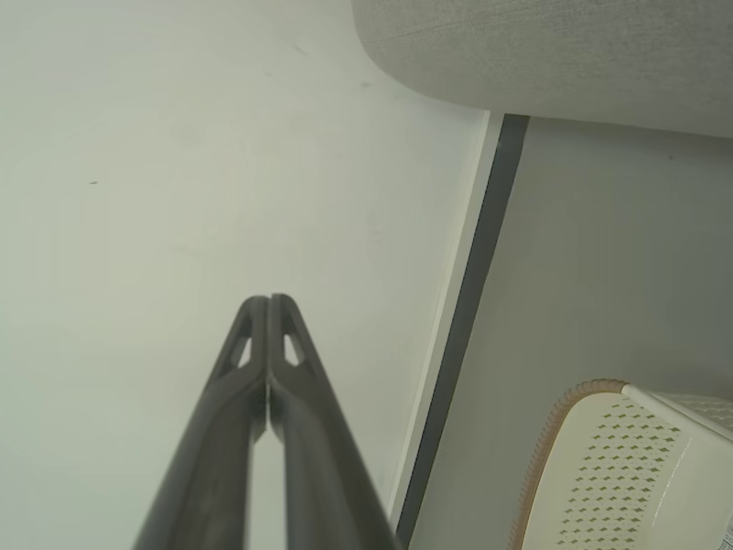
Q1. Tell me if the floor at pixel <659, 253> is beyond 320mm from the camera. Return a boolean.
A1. true

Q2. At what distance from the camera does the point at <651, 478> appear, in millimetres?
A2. around 490mm

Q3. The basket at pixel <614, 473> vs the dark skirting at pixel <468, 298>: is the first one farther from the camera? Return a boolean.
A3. false

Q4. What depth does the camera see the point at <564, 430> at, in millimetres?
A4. around 444mm

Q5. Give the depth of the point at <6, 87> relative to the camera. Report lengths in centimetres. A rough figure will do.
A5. around 45cm

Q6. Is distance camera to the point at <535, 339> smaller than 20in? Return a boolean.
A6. false

